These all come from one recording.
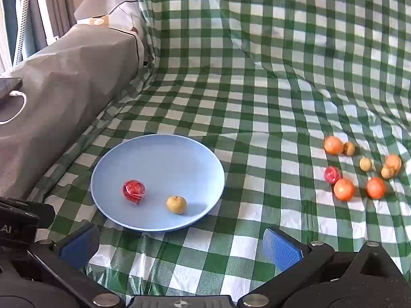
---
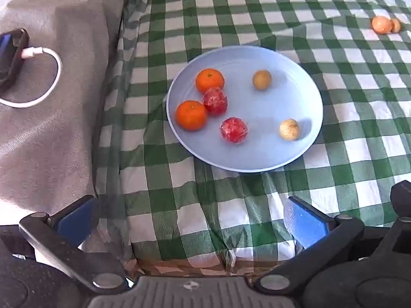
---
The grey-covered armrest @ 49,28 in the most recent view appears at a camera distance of twenty-eight centimetres.
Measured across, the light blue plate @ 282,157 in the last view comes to twenty centimetres.
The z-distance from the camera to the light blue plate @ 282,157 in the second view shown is thirty-two centimetres.
